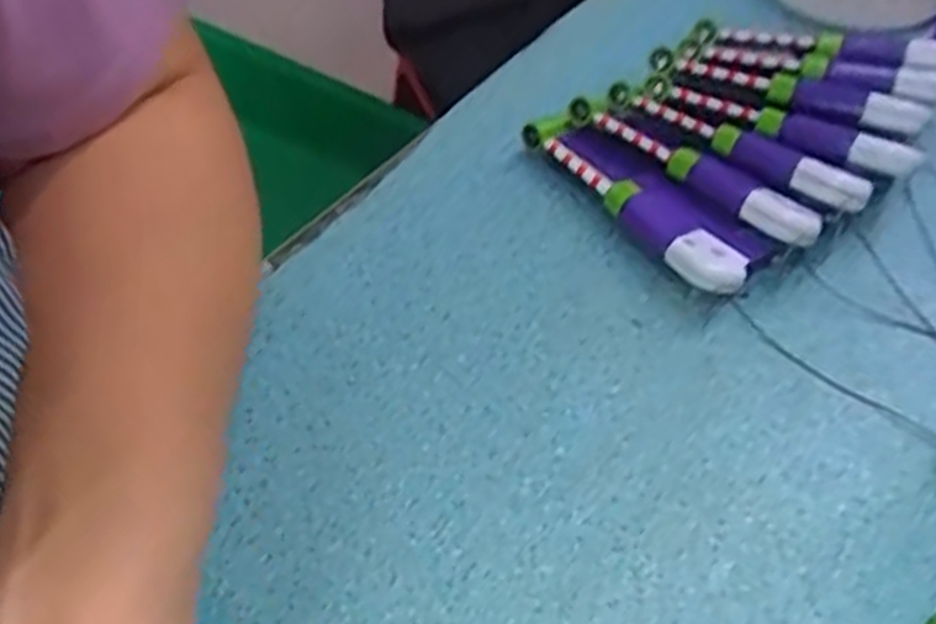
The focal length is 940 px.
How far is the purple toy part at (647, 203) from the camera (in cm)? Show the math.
Edge pixels: (527, 123), (749, 278)
Physical size ≈ 11.2 cm
Size in pixels = √((749 − 527)² + (278 − 123)²) = 271 px
Depth = focal length × physical size ÷ size in pixels = 940 × 11.2 ÷ 271 = 38.8 cm
